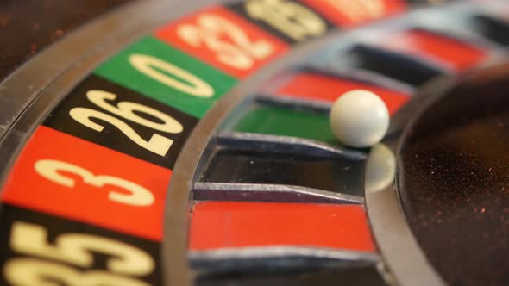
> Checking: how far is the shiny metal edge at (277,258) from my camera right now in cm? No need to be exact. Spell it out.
twenty-seven centimetres
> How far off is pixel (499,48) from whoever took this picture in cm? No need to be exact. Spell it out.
forty-six centimetres
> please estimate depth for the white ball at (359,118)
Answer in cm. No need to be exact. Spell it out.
thirty-two centimetres
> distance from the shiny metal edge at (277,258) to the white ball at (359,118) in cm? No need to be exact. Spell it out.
seven centimetres
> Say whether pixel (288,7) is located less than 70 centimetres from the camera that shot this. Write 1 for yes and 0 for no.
1
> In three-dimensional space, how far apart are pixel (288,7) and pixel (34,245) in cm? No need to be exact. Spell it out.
twenty-three centimetres
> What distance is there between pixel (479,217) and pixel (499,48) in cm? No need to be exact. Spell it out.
nineteen centimetres
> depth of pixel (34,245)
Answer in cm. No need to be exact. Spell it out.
twenty-six centimetres
